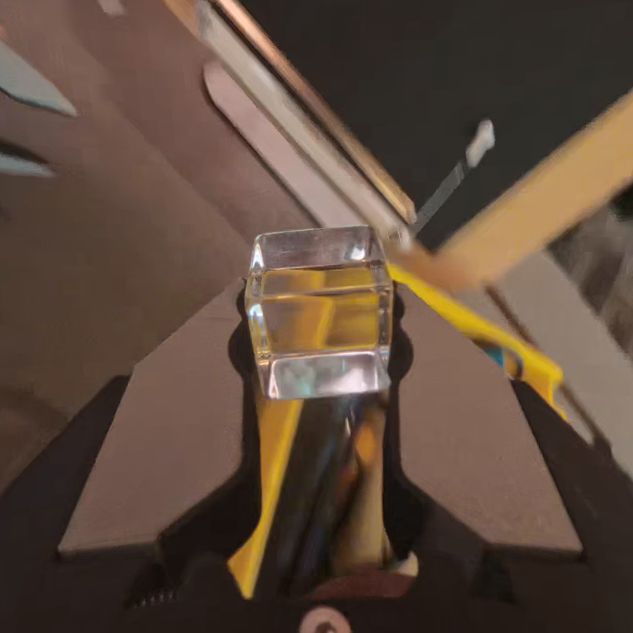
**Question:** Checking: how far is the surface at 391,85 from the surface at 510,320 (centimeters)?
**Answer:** About 31.9 centimeters apart.

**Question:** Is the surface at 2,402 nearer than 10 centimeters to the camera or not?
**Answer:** No

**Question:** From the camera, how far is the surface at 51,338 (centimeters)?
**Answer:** Maybe 26.7 centimeters.

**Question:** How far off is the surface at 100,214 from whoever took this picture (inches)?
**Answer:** I'd say 12.2 inches.

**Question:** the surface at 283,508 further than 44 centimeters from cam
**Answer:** No

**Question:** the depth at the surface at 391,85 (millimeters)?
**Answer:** 303 millimeters.

